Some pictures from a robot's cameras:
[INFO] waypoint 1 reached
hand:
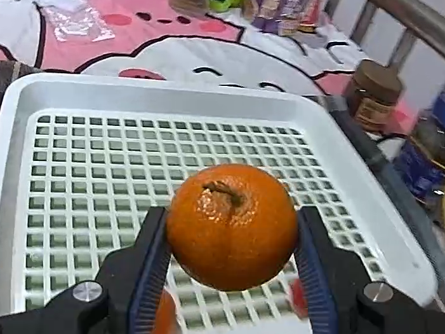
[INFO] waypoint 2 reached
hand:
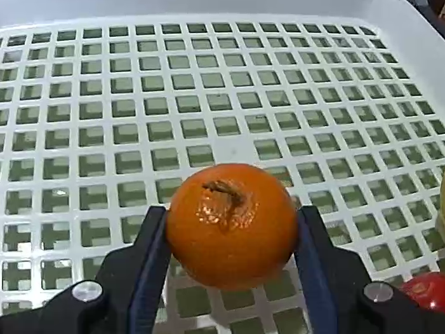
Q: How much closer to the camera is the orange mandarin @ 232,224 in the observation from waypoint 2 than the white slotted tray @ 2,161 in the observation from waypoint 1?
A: 13.1cm.
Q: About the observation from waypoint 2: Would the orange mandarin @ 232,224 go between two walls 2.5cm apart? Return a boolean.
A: False
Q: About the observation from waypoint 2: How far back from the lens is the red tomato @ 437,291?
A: 10.9cm.
